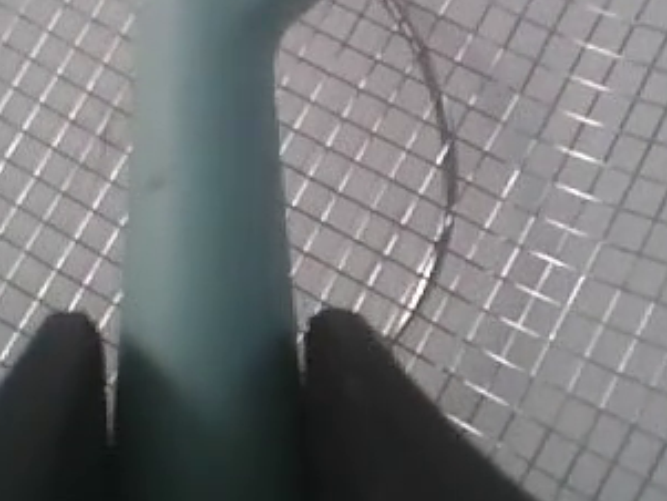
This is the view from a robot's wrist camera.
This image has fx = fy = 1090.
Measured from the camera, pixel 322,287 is 8.2 in away.
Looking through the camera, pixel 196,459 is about 3.9 in away.
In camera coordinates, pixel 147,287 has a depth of 4.2 in.
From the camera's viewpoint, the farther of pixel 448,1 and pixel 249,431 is pixel 448,1.
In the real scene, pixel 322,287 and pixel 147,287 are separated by 4.0 in, point to point.
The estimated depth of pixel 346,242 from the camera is 8.2 in.
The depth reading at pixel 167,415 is 4.0 in.
